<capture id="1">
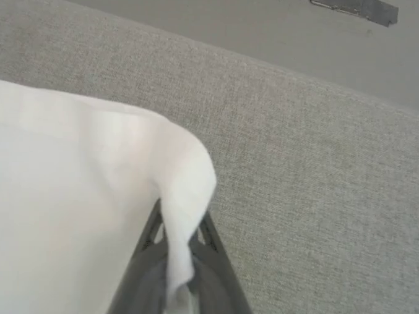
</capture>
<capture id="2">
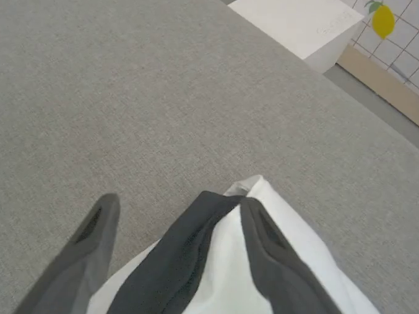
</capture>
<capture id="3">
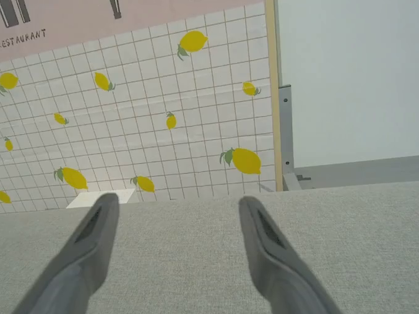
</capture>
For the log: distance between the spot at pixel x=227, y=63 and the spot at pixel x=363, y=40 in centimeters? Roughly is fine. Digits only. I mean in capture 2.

60

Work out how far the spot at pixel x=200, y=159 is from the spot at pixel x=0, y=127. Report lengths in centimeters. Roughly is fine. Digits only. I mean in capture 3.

70

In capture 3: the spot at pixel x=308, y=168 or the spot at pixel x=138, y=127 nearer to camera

spot at pixel x=138, y=127

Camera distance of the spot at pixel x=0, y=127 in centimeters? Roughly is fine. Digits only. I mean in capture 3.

97

